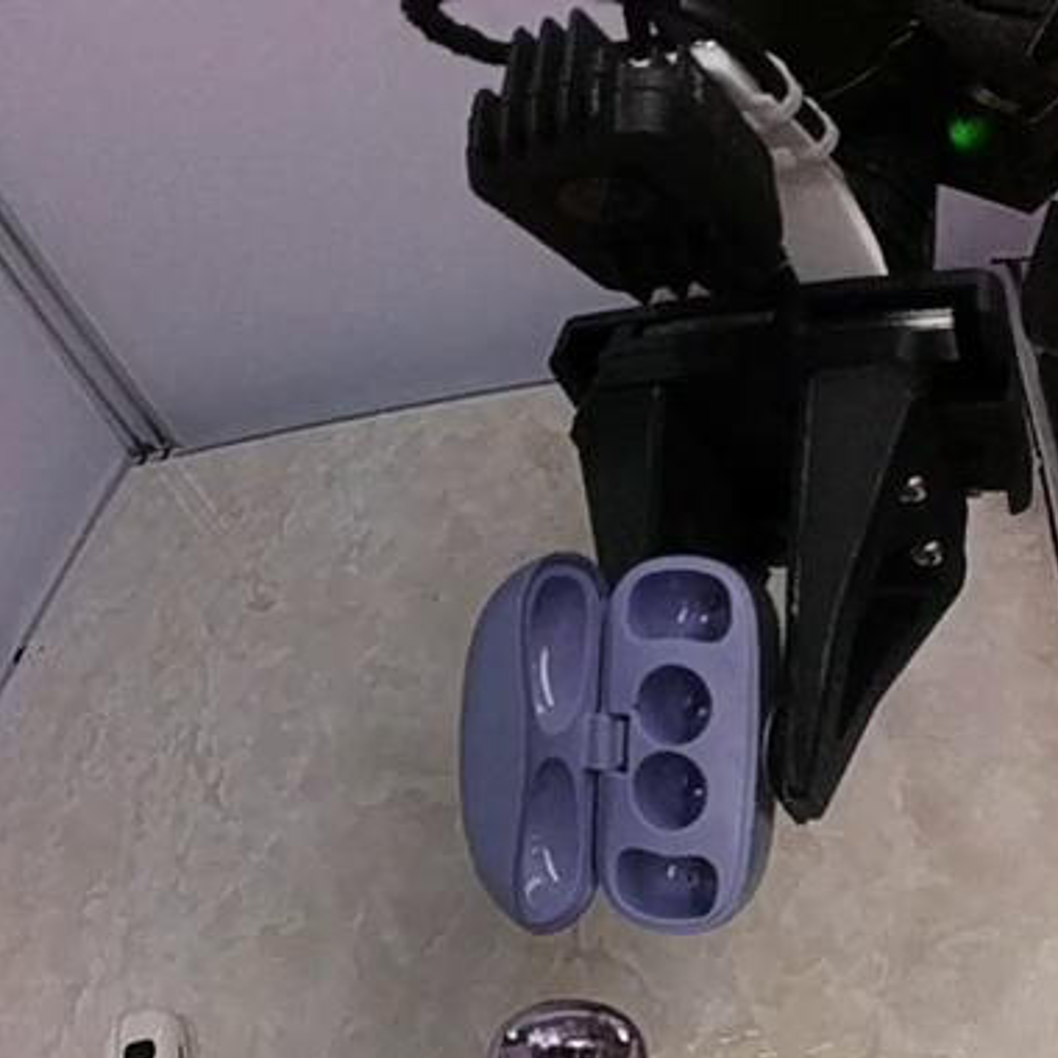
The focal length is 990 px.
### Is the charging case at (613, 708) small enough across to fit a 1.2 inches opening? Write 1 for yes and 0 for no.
0

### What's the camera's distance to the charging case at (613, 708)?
Around 6.4 inches

